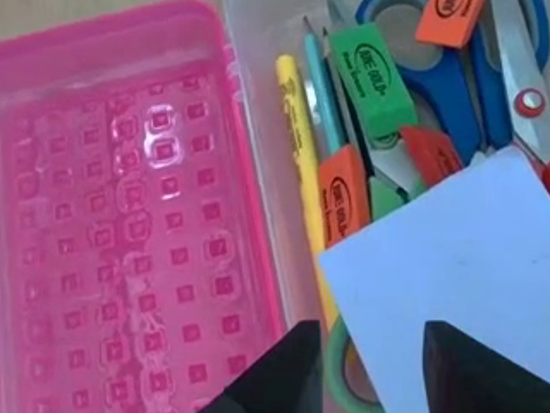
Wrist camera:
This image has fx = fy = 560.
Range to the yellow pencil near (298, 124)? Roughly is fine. 0.24 metres
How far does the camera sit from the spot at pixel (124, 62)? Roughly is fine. 0.27 metres
